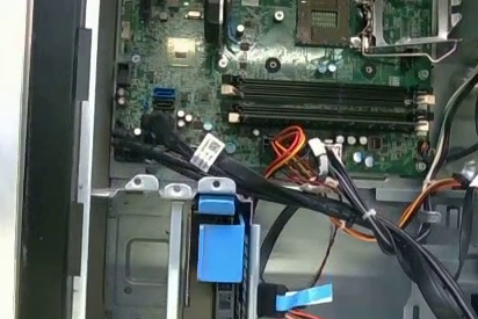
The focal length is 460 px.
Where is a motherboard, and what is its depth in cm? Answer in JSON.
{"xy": [245, 19], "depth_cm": 35.6}
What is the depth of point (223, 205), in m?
0.208
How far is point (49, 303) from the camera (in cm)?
19.3
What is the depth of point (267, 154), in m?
0.348
